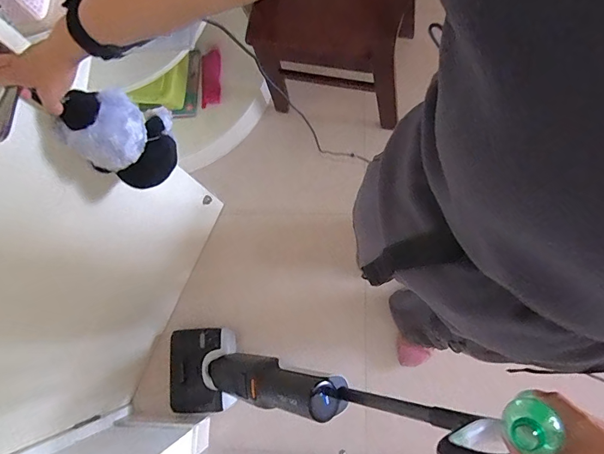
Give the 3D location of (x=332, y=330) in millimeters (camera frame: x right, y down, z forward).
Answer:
(107, 362, 1388)

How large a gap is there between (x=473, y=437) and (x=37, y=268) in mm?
827

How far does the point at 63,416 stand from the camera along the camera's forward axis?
1007 mm

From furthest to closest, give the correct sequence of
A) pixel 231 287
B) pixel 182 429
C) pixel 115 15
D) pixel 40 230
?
pixel 231 287 → pixel 182 429 → pixel 40 230 → pixel 115 15

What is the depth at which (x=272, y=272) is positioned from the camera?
4.641 ft

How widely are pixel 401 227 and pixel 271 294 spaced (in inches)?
40.50

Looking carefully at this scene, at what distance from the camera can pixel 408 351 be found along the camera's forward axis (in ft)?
4.05

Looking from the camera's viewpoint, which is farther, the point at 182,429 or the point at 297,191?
the point at 297,191

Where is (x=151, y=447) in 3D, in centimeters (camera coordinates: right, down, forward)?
(-40.2, 58.9, 106.7)

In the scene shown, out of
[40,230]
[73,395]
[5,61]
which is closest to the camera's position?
[5,61]

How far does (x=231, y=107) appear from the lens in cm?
141.5

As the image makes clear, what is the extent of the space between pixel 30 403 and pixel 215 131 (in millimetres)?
949

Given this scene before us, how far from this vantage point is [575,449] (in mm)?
431

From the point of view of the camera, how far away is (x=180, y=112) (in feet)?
4.64

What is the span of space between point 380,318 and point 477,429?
0.82 meters

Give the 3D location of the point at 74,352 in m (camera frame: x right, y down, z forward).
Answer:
(-0.550, 0.302, 0.962)

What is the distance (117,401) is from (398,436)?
0.89m

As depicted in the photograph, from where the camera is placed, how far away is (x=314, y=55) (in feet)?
3.74

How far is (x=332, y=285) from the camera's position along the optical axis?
1.43 m

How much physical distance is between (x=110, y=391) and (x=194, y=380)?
245 mm

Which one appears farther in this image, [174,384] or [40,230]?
[174,384]

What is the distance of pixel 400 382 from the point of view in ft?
4.29

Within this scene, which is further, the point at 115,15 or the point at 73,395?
the point at 73,395
